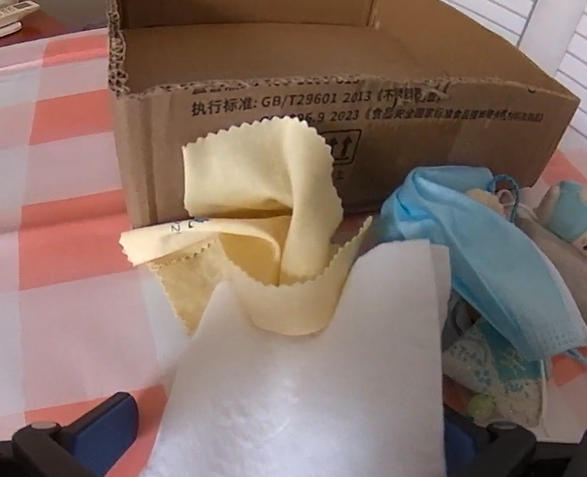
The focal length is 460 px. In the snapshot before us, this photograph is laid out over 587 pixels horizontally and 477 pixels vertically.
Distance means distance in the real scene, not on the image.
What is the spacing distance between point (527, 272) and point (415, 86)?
0.089 meters

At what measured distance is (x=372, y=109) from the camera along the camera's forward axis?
0.180 metres

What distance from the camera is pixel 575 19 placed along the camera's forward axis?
36.5 cm

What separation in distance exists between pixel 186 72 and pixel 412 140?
167 mm

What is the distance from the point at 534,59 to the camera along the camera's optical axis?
1.379ft

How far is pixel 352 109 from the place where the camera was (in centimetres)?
17.7

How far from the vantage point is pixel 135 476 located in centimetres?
12.4

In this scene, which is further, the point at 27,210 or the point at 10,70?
the point at 10,70

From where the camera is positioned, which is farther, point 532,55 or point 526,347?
point 532,55

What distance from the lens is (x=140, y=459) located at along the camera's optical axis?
129mm

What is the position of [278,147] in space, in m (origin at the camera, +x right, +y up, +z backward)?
(-0.005, 0.032, -0.160)

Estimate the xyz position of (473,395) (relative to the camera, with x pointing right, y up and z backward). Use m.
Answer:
(0.068, -0.057, -0.154)

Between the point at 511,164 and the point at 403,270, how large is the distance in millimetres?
156

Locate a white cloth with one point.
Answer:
(306, 388)

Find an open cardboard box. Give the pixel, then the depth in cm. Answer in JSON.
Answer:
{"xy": [342, 138], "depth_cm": 18.7}

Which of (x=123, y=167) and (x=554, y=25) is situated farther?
(x=554, y=25)

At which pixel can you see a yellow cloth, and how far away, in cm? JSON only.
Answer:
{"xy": [263, 223], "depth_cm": 16.4}

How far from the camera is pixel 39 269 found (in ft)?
0.582

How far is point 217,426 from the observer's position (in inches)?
5.06

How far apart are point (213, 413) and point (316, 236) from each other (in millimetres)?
69
